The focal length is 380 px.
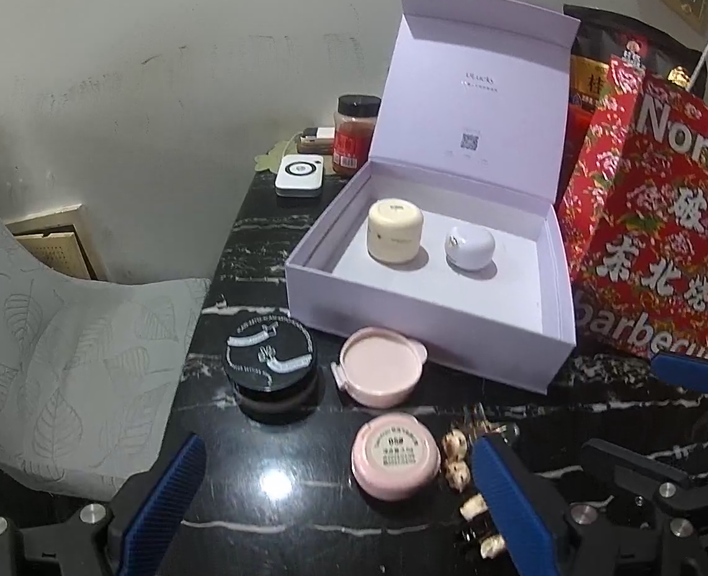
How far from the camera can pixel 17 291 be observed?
1.749 feet

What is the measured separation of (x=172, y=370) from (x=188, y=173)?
0.366m

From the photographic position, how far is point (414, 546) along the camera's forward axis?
0.608 ft

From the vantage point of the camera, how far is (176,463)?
86 millimetres

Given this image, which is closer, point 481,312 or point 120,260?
point 481,312

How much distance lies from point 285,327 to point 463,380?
0.460 ft

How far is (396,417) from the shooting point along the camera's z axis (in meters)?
0.217

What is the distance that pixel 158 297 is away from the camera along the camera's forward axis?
731 millimetres

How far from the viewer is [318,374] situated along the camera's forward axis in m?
0.278

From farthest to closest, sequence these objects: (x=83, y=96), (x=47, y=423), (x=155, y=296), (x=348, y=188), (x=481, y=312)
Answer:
(x=155, y=296), (x=83, y=96), (x=47, y=423), (x=348, y=188), (x=481, y=312)

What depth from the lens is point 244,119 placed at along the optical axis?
594 mm

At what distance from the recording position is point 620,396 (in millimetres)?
268

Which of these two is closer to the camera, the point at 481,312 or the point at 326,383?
the point at 326,383

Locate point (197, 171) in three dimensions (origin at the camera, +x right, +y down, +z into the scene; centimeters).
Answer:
(-29.0, -22.3, 65.0)

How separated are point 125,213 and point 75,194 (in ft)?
0.440

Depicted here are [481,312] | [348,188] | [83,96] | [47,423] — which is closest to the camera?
[481,312]

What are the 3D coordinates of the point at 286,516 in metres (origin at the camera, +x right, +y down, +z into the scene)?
(-0.040, 0.136, 0.197)

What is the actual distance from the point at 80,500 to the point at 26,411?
0.606 feet

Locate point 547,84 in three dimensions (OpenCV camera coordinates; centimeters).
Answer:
(23.6, -25.5, 37.5)

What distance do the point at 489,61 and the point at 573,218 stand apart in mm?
216

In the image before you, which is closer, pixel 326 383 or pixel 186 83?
pixel 326 383

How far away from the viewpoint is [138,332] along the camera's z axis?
65.4cm

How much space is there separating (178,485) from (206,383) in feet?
0.636
